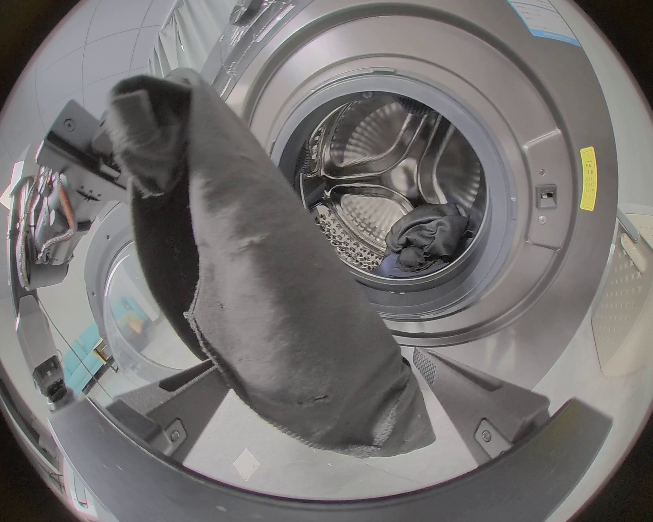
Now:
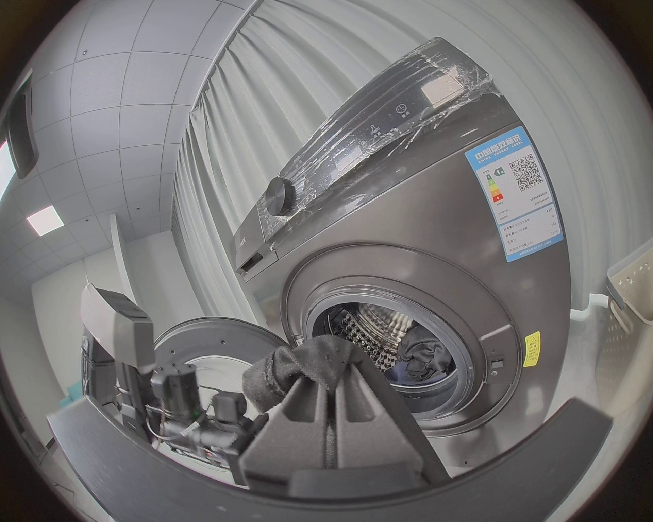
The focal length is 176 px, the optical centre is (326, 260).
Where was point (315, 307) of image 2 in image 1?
[279, 135]
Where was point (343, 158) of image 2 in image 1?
out of view
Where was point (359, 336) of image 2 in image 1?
[340, 234]
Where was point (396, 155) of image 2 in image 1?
out of view
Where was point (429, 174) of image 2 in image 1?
out of view
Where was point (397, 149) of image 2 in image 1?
out of view
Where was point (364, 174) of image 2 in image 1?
out of view
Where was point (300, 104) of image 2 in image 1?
out of view
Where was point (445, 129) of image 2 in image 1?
out of view
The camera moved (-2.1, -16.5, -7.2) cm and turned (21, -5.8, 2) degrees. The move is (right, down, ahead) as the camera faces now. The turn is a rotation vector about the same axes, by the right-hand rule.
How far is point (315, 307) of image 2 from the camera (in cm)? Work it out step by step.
Same point in image 1: (279, 135)
Lens distortion: too large to triangulate
Depth ≈ 31.7 cm
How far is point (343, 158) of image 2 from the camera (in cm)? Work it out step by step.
Same point in image 1: out of view, so can't triangulate
Depth ≈ 18.4 cm
